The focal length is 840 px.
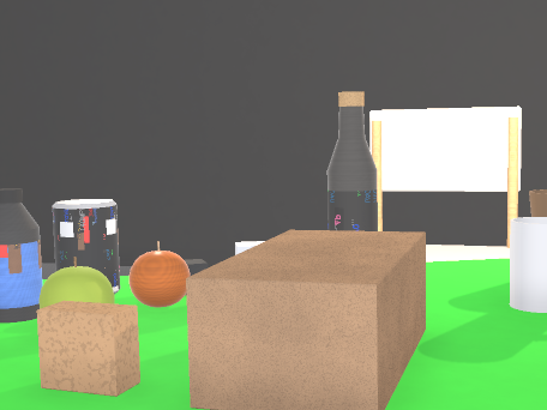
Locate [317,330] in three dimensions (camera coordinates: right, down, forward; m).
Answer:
(0.029, 0.082, 0.552)

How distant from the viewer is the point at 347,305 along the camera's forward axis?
1.785 feet

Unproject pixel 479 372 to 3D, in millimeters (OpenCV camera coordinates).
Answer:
(160, 131, 654)

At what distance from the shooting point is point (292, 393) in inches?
22.10

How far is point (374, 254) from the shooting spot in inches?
25.84

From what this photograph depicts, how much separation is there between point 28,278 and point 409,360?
40.6 centimetres

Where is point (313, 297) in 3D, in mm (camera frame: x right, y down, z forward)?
(26, 61, 550)

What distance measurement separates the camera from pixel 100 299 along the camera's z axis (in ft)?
2.551

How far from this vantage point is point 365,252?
66.9cm

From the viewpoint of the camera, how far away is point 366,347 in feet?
1.782

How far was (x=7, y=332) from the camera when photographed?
81.4cm

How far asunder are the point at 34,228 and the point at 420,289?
15.72 inches

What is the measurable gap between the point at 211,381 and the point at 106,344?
0.291ft

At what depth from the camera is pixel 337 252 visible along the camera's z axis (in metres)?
0.672

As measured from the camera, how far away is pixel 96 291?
2.548ft
